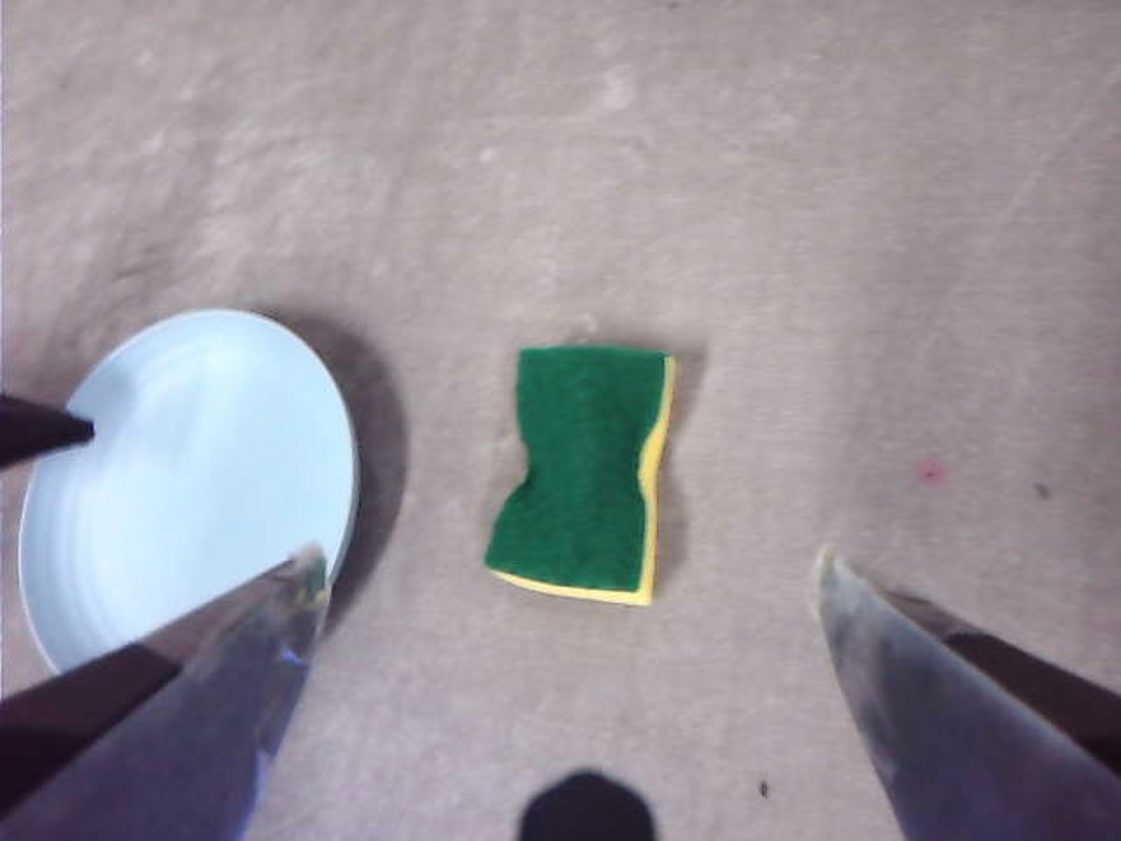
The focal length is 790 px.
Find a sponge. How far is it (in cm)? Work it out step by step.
Location: (587, 466)
Endpoints: (566, 597), (597, 345)
Apparent size = sqrt((597 - 566)^2 + (597 - 345)^2) = 254 px
Actual size ≈ 10.7 cm
Distance from the camera = focal length * actual size / apparent size = 790 * 10.7 / 254 = 33.3 cm
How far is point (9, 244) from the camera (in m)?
0.535
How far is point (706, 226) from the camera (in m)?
0.366
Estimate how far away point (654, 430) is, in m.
0.319
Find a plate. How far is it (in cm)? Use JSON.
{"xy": [184, 482], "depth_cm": 41.7}
